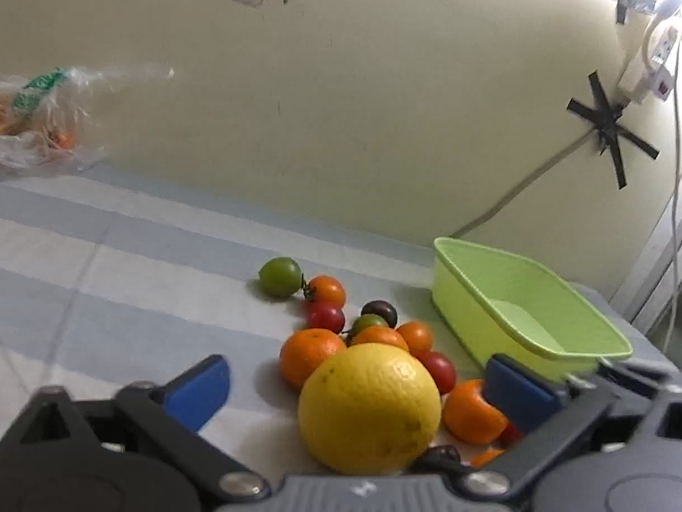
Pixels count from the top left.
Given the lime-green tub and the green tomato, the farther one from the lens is the lime-green tub.
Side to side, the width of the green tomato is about 33 millimetres.
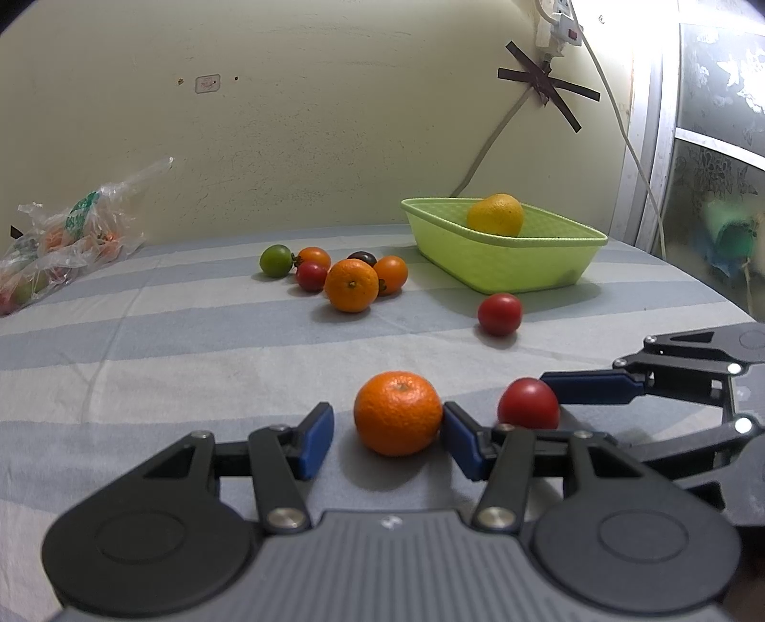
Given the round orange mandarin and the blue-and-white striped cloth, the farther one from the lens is the blue-and-white striped cloth.
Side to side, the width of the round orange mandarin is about 37 millimetres.
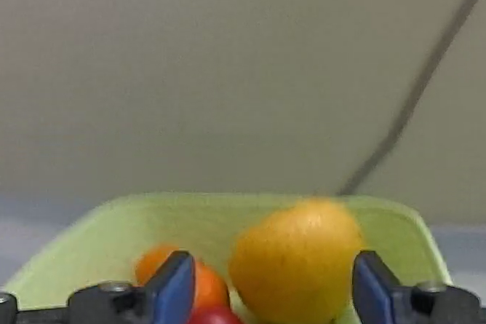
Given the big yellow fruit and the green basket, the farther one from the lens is the green basket.
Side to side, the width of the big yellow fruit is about 65 millimetres.
